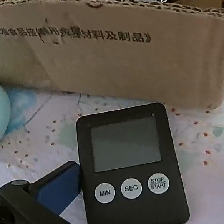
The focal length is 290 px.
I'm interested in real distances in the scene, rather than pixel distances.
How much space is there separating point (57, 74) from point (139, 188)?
74 millimetres

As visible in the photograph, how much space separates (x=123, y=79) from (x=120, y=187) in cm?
5.4

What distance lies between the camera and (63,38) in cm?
12.4

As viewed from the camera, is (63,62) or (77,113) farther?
(77,113)

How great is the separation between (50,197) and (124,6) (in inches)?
3.03

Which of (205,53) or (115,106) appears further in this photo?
(115,106)

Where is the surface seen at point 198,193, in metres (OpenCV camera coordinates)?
(0.044, 0.043, 0.141)

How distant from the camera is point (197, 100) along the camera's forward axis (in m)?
0.14

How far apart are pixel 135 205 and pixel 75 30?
87mm

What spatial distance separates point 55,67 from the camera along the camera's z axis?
0.489 ft

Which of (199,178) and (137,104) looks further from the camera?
(137,104)

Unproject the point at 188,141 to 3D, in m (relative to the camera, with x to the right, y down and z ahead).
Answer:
(0.042, 0.016, 0.154)

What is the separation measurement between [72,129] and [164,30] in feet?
0.30

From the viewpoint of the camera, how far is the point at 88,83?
0.511 feet

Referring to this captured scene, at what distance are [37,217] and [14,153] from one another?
0.348 ft

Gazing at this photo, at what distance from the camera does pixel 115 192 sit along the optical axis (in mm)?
141

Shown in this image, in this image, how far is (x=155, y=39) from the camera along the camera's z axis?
109 mm

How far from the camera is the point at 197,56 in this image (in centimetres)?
11.2

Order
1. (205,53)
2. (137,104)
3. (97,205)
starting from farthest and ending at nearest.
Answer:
(137,104) > (97,205) > (205,53)

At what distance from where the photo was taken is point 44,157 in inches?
6.57

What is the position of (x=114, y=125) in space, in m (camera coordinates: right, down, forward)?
(0.001, 0.007, 0.158)

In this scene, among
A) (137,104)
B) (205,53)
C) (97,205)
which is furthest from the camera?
(137,104)

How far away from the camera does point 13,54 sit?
0.15 m
